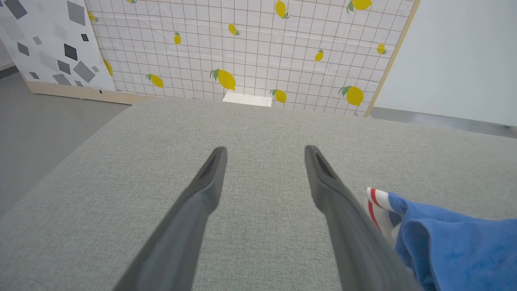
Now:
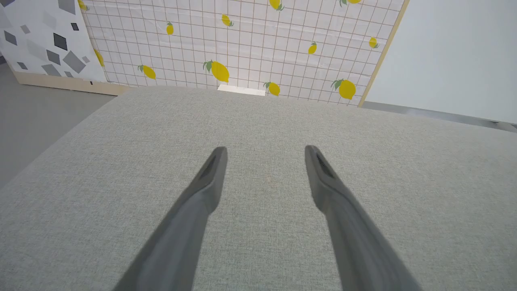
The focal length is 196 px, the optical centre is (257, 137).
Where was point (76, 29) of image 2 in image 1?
[86, 40]
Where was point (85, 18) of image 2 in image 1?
[94, 29]
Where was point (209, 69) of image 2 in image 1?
[216, 77]
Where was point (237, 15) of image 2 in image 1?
[244, 24]
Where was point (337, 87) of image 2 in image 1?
[344, 94]
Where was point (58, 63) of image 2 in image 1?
[68, 72]
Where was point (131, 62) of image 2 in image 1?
[139, 72]
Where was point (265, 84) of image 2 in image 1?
[271, 91]
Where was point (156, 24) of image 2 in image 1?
[164, 34]
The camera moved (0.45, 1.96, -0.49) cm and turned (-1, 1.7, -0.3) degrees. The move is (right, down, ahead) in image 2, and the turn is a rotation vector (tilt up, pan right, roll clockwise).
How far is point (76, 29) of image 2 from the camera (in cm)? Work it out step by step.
In image 1: (86, 40)
Lens distortion: too large to triangulate
Depth by eye ≈ 82.4 cm
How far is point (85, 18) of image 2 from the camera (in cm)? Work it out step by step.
In image 1: (94, 29)
Lens distortion: too large to triangulate
Depth by eye ≈ 79.7 cm
